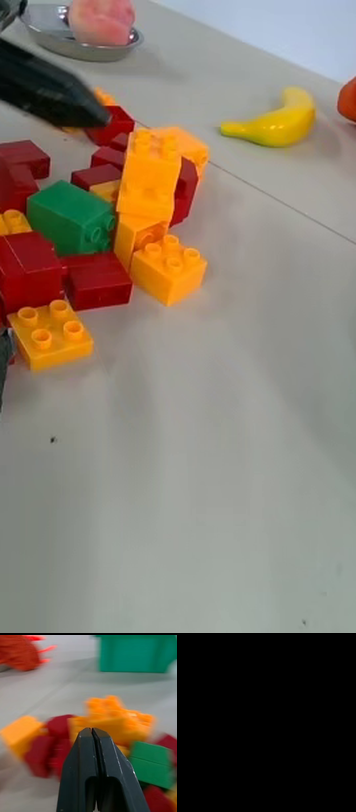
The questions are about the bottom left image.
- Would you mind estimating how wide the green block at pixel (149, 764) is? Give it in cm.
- Around 4 cm, I'd say.
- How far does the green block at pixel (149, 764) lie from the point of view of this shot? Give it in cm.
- I'd say 12 cm.
